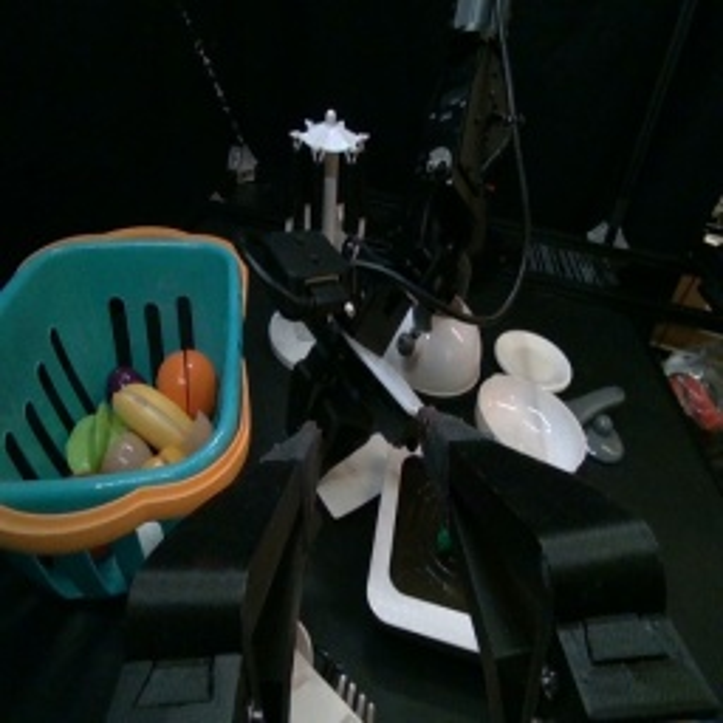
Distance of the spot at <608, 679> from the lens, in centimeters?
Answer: 6.6 centimeters
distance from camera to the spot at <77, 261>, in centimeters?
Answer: 39.2 centimeters
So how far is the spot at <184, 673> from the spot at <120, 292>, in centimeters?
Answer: 40.4 centimeters
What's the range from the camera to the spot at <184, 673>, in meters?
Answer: 0.070 meters
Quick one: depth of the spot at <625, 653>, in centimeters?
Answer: 6.9 centimeters
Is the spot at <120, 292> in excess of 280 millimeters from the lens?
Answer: Yes
